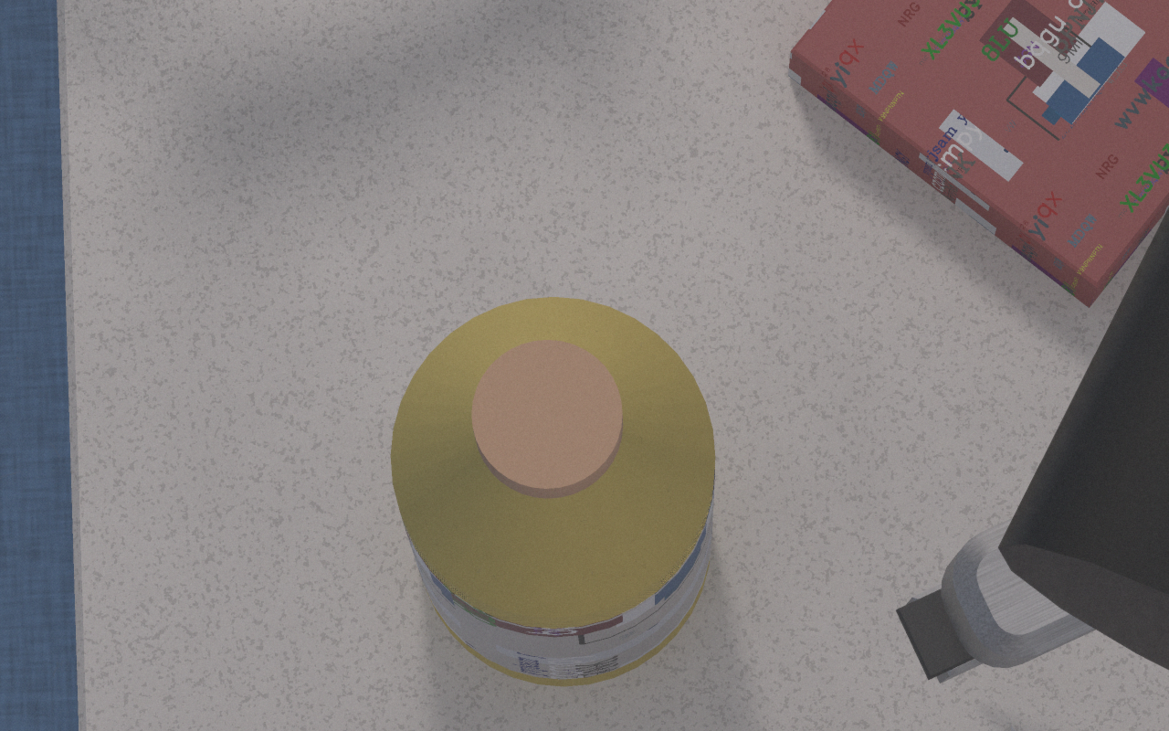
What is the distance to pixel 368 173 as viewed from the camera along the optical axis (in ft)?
4.207

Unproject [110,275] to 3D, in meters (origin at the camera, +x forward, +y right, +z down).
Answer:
(1.279, -0.110, -0.021)

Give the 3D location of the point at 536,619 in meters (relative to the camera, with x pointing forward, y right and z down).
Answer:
(1.145, -0.010, 0.053)

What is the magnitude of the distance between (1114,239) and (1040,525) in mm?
391

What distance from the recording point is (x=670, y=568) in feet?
3.754

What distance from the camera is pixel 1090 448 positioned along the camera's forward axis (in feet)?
2.840

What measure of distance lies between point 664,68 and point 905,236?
0.069 meters

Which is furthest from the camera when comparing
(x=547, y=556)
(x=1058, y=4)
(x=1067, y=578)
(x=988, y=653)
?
(x=1058, y=4)

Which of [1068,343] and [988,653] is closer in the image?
[988,653]

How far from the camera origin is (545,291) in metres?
1.277

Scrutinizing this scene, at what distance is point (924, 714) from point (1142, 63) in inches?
6.17

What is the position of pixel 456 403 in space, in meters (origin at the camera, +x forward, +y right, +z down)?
(1.125, -0.026, 0.008)

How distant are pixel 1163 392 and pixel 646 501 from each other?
27.8 cm

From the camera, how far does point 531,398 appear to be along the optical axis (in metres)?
1.093

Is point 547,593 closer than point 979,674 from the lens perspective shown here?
Yes

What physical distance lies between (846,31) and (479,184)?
0.094m

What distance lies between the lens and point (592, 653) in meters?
1.206

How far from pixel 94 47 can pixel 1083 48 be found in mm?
231

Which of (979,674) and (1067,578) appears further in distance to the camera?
(979,674)

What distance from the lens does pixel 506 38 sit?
50.68 inches

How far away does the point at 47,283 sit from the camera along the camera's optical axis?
210.3cm

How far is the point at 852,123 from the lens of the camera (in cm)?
128.0

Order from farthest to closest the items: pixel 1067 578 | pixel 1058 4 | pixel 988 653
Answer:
1. pixel 1058 4
2. pixel 988 653
3. pixel 1067 578
